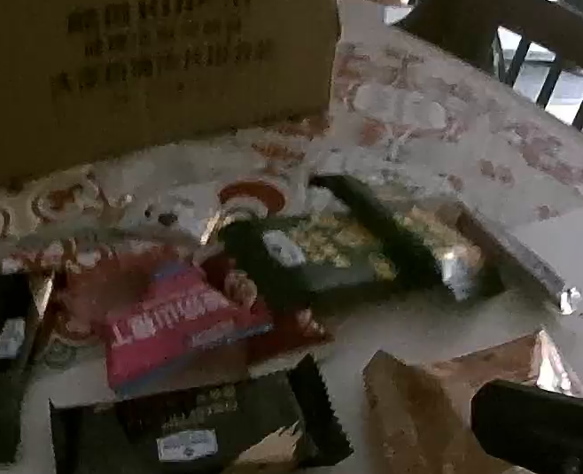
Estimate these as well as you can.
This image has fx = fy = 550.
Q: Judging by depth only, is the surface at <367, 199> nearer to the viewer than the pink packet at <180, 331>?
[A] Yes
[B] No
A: B
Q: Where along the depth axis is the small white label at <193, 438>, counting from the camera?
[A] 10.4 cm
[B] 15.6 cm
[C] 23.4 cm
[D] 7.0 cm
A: B
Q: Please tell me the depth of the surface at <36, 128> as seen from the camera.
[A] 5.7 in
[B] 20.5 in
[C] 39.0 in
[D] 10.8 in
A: D
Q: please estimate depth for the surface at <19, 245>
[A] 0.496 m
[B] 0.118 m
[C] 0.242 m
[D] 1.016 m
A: C
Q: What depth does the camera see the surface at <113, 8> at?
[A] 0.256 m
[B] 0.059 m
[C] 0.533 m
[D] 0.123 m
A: A
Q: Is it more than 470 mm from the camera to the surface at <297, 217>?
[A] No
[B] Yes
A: A
